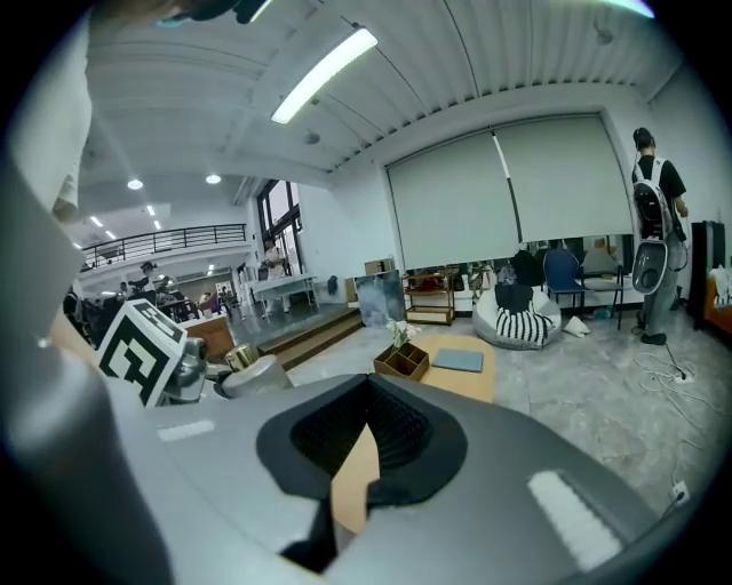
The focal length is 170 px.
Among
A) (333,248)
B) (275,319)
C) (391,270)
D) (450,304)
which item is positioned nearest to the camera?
(450,304)

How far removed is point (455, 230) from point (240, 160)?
10.120ft

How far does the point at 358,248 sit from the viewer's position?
117.79 inches

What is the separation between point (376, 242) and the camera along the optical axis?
9.000 feet

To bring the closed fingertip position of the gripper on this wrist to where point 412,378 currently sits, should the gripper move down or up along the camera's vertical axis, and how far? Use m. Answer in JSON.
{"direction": "down", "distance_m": 0.282}

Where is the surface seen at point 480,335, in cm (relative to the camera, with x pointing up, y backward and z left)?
(-45.5, -152.9, -112.9)

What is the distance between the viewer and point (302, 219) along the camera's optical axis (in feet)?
12.456

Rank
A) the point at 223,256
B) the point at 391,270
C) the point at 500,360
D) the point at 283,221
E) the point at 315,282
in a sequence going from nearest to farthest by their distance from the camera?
the point at 500,360 → the point at 391,270 → the point at 315,282 → the point at 283,221 → the point at 223,256

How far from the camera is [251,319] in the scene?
11.004 ft

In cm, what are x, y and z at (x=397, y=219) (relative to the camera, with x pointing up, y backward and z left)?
(111.5, -260.8, -46.1)

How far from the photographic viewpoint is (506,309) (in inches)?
58.38

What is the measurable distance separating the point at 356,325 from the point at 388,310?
57.1 centimetres

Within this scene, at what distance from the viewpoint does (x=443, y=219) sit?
2.188 m

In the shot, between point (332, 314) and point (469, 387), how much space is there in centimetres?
248.8

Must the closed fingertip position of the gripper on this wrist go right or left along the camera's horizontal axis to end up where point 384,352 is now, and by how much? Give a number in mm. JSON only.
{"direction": "right", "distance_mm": 79}

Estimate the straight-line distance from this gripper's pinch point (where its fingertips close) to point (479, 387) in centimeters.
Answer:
63.9

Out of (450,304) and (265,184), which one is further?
(265,184)

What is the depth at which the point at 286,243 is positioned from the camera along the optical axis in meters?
4.910

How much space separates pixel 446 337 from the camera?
92.1cm

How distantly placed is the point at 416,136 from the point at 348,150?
1.080 metres

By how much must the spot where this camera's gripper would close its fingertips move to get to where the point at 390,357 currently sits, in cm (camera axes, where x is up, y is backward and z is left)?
(-22.2, -57.1, -9.8)

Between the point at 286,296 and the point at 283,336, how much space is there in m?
1.554

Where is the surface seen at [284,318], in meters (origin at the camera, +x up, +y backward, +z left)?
(-0.520, -2.982, 1.552)

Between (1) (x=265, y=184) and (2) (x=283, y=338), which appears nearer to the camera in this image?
(2) (x=283, y=338)

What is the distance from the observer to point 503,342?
1242 millimetres

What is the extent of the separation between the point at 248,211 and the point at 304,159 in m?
5.473

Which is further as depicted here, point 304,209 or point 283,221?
point 283,221
